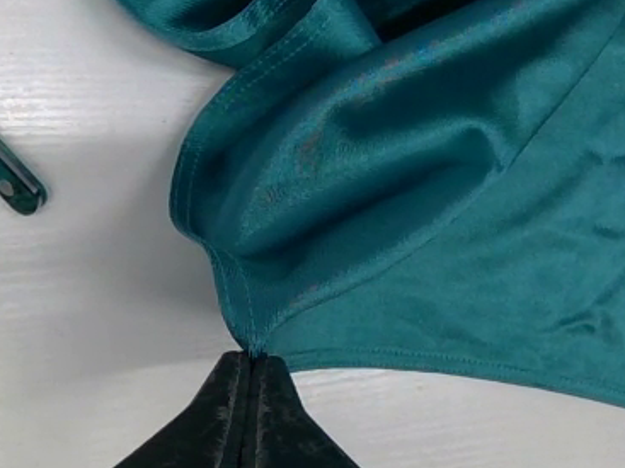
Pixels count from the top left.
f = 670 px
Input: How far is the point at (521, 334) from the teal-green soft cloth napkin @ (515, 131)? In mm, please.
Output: They're about 93 mm apart.
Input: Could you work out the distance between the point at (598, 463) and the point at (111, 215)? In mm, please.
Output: That's roughly 252 mm.
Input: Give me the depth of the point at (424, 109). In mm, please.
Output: I'd estimate 227 mm.
